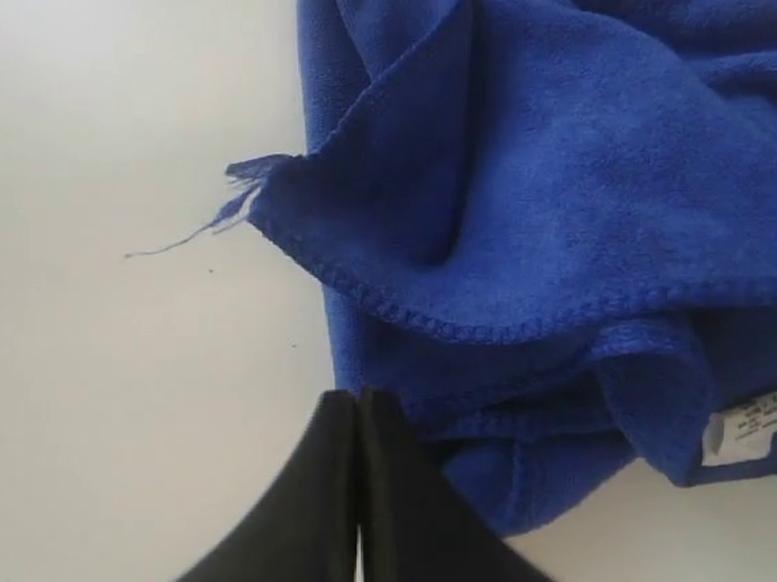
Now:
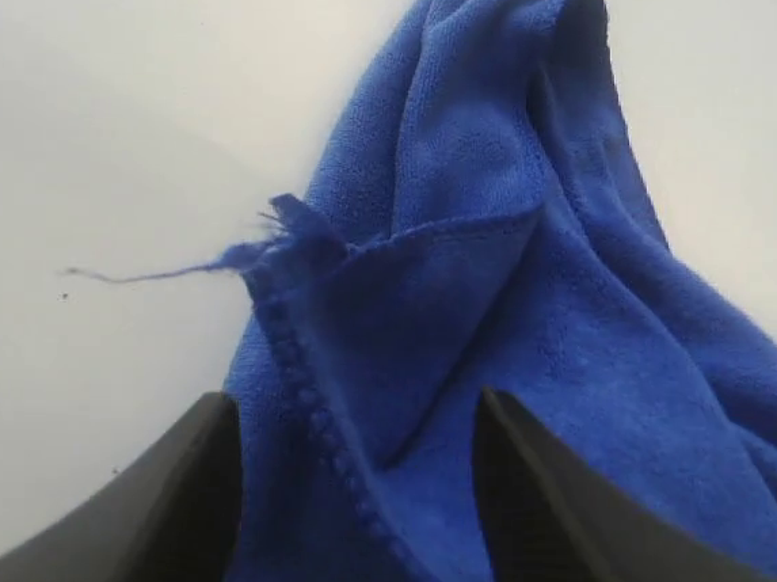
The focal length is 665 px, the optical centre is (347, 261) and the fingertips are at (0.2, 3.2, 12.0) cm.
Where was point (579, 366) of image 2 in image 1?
[549, 108]
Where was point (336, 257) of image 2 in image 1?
[303, 167]
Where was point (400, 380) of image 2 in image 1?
[417, 204]
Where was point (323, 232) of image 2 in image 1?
[284, 161]
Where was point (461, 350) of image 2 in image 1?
[461, 152]
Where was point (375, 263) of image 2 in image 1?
[337, 151]
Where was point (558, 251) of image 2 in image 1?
[502, 19]
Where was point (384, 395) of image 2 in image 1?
[408, 221]
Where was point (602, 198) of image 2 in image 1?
out of view
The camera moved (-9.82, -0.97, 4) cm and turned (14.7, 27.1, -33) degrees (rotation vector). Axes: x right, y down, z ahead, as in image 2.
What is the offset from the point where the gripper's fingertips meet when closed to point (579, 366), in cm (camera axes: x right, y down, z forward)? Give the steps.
Match in image 1: (549, 108)
Lens distortion: small
Corrected for the turn = (549, 108) rotated by (-14.7, -27.1, 33) degrees = (242, 318)
Disparity in x = 242 - 579 = -337 px
Pixels from centre = 242 - 347 = -105 px
Depth = (focal length * move right - pixels from centre * move ahead) / disparity = (665 * (-9.82) - (-105) * 4) / (-337) = (-6530.3 - (-420)) / (-337) = -6110.3 / (-337) = 18.1 cm
Right of the camera = (x - centre x) * depth / focal length = (579 - 347) * 18.1 / 665 = 6.3 cm
Down from the camera = (y - centre y) * depth / focal length = (366 - 261) * 18.1 / 665 = 2.9 cm
Offset = (right, down, depth) - fingertips = (6.3, 2.9, 18.1) - (0.2, 3.2, 12.0) = (6.1, -0.3, 6.1) cm
Between the fingers? no
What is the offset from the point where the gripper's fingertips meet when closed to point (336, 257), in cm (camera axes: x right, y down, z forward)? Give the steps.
Match in image 1: (303, 167)
Lens distortion: small
Corrected for the turn = (303, 167) rotated by (-14.7, -27.1, 33) degrees = (-11, 223)
Disparity in x = -11 - 336 = -347 px
Pixels from centre = -11 - 347 = -358 px
Depth = (focal length * move right - pixels from centre * move ahead) / disparity = (665 * (-9.82) - (-358) * 4) / (-347) = (-6530.3 - (-1432)) / (-347) = -5098.3 / (-347) = 14.7 cm
Right of the camera = (x - centre x) * depth / focal length = (336 - 347) * 14.7 / 665 = -0.2 cm
Down from the camera = (y - centre y) * depth / focal length = (257 - 261) * 14.7 / 665 = -0.1 cm
Offset = (right, down, depth) - fingertips = (-0.2, -0.1, 14.7) - (0.2, 3.2, 12.0) = (-0.4, -3.3, 2.7) cm
Between the fingers? no
